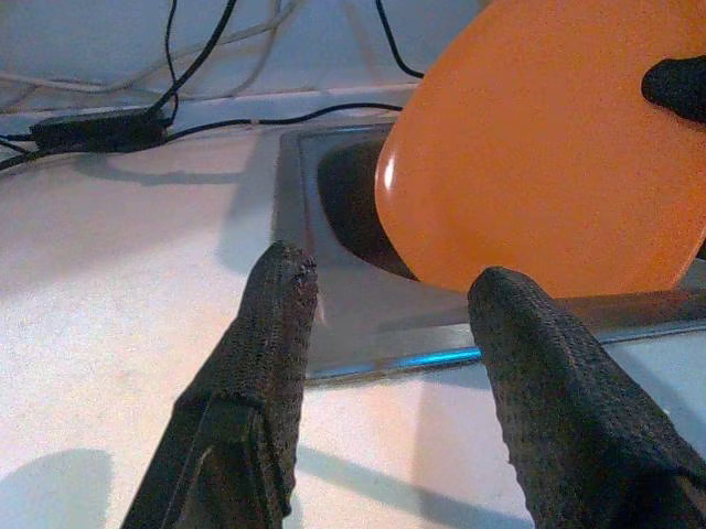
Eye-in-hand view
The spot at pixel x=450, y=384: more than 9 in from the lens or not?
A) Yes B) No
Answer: B
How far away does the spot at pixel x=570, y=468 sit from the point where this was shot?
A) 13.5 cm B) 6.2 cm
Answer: B
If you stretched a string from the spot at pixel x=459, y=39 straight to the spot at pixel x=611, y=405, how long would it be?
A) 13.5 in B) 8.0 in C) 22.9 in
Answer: A
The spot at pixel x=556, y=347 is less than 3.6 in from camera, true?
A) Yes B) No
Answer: A
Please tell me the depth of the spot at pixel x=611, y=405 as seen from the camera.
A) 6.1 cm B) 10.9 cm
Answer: A
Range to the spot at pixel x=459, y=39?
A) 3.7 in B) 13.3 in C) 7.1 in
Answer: B
